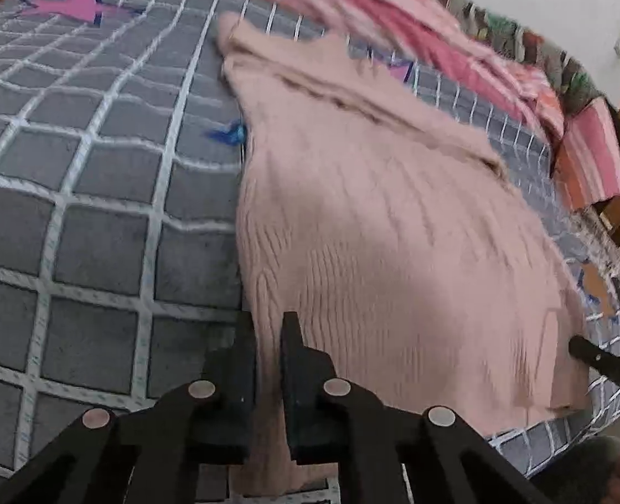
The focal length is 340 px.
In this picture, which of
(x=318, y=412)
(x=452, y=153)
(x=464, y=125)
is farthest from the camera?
(x=464, y=125)

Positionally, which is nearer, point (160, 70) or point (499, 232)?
point (160, 70)

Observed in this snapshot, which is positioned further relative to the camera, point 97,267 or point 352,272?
point 352,272

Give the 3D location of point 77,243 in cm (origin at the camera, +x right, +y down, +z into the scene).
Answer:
(-9.0, -0.2, 11.0)

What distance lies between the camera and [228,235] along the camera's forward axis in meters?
0.14

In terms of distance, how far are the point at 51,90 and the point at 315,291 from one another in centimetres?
18.7

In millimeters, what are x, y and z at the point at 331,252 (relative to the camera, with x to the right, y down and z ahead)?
(10, 0, 154)

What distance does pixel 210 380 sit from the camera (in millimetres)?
81

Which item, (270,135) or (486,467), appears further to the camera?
(270,135)

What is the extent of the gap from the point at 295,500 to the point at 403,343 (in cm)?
8.4

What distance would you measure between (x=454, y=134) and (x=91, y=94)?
39.3 cm

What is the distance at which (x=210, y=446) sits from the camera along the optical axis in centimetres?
6.4

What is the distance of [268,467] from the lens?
0.11 meters

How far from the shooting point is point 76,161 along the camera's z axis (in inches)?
4.83

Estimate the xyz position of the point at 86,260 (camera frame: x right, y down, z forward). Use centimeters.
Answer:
(-8.4, 0.4, 10.9)

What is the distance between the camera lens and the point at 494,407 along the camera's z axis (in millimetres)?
161

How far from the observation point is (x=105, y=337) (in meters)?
0.10

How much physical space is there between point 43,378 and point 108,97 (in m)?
0.15

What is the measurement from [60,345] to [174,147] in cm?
10.9

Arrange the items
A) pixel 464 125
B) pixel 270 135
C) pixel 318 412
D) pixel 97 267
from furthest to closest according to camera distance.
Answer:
pixel 464 125
pixel 270 135
pixel 97 267
pixel 318 412

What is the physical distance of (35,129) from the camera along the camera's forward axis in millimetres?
118

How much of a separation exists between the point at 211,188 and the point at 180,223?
0.084 ft

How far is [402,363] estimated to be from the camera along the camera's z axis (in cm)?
14.5
